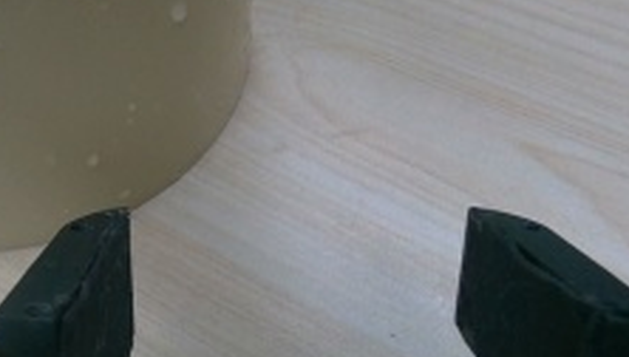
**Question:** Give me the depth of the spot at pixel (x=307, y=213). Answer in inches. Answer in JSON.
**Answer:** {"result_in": 6.2}

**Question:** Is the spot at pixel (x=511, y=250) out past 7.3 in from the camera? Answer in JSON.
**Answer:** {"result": false}

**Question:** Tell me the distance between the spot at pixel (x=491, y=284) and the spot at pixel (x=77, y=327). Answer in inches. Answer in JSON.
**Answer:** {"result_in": 2.3}

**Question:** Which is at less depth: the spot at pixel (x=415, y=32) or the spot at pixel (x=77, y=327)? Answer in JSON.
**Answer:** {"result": "spot at pixel (x=77, y=327)"}

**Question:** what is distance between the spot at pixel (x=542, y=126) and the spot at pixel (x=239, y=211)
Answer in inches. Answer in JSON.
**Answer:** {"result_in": 3.4}

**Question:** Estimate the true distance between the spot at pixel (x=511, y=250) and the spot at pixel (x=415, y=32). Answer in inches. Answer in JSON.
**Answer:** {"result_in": 4.8}

